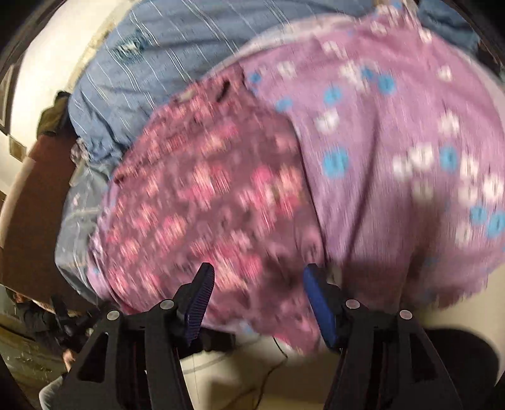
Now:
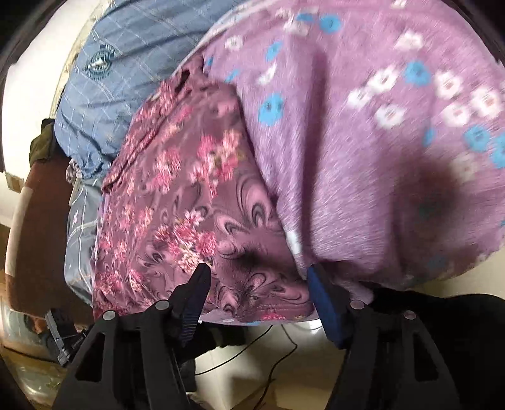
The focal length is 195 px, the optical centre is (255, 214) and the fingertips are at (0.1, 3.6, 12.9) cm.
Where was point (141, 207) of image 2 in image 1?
[169, 213]
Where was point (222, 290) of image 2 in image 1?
[252, 306]
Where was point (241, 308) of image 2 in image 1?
[265, 323]
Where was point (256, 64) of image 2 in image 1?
[312, 102]
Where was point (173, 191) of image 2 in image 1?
[216, 209]
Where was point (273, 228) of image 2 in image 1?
[320, 264]
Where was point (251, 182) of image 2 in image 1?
[308, 224]
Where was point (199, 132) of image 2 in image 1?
[256, 161]
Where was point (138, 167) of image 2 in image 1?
[167, 171]
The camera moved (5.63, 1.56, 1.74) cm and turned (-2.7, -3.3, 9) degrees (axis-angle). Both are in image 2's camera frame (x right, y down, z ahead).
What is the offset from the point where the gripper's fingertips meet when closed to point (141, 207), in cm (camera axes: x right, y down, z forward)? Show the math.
Same point in image 1: (169, 213)
Lens distortion: too large to triangulate
Depth ≈ 23.7 cm
Right of the camera ≈ -15.7 cm
Down from the camera ≈ -1.0 cm
From the fingertips = (right, down, depth) − fingertips = (-15.7, -1.0, 23.7) − (0.1, 3.6, 12.9) = (-15.8, -4.6, 10.8) cm
Between the fingers? no
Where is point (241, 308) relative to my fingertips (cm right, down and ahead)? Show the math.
Same point in image 1: (265, 323)
Lens distortion: too large to triangulate
Depth ≈ 16.0 cm
Right of the camera ≈ -1.2 cm
Down from the camera ≈ 8.3 cm
From the fingertips = (right, down, depth) − fingertips = (-1.2, 8.3, 16.0) − (0.1, 3.6, 12.9) = (-1.3, 4.7, 3.1) cm
Between the fingers? no
